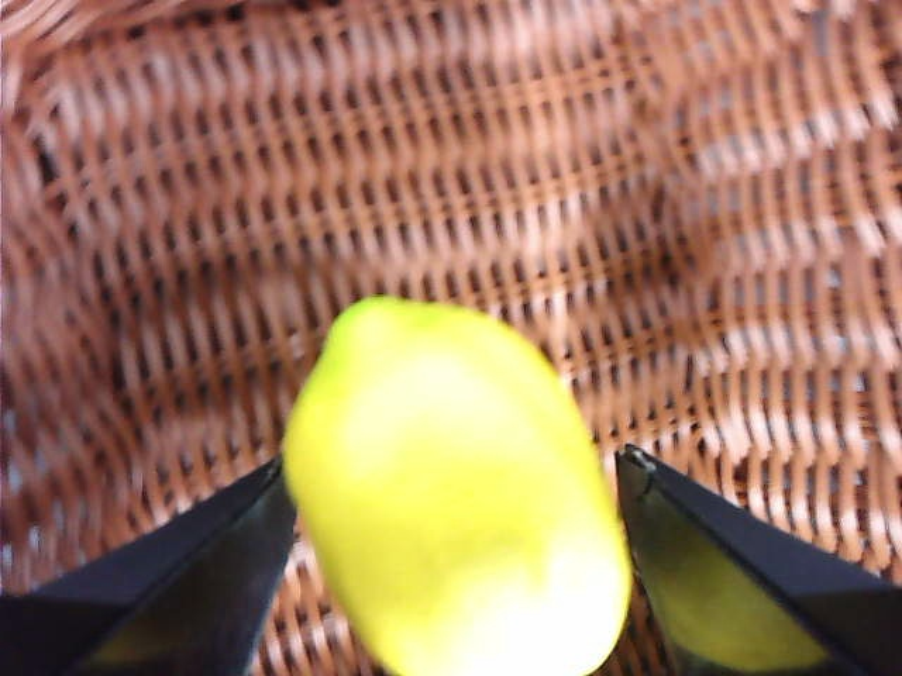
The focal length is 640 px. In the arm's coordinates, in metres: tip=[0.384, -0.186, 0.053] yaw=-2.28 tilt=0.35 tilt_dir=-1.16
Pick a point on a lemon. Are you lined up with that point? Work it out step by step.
Lemon: at (448, 489)
Spot straight below the gripper: (466, 492)
Gap right in the image ≈ -0.007 m
Gap up in the image ≈ 0.008 m
Image right, in the arm's axes = (cos(yaw), sin(yaw)) = (cos(-2.28), sin(-2.28)) = (-0.651, -0.759)
Image up, in the arm's axes = (-sin(yaw), cos(yaw)) = (0.759, -0.651)
Move = gap right × image right + gap up × image up = -0.007 × (-0.651, -0.759) + 0.008 × (0.759, -0.651) = (0.011, 0.000) m
Target = tip + move = (0.384, -0.186) + (0.011, 0.000) = (0.395, -0.186) m
Length of the move = √(0.011² + 0.000²) = 0.011 m
Lined up (within 0.02 m)? 0.011 < 0.02, so yes
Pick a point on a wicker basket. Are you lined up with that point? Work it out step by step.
Wicker basket: at (656, 182)
Spot straight below the gripper: (466, 492)
Gap right in the image ≈ 0.052 m
Gap up in the image ≈ 0.066 m
Image right, in the arm's axes = (cos(yaw), sin(yaw)) = (cos(-2.28), sin(-2.28)) = (-0.651, -0.759)
Image up, in the arm's axes = (-sin(yaw), cos(yaw)) = (0.759, -0.651)
Move = gap right × image right + gap up × image up = 0.052 × (-0.651, -0.759) + 0.066 × (0.759, -0.651) = (0.016, -0.082) m
Target = tip + move = (0.384, -0.186) + (0.016, -0.082) = (0.400, -0.268) m
Length of the move = √(0.016² + (-0.082)²) = 0.084 m
Lined up (within 0.02 m)? 0.084 ≥ 0.02, so no
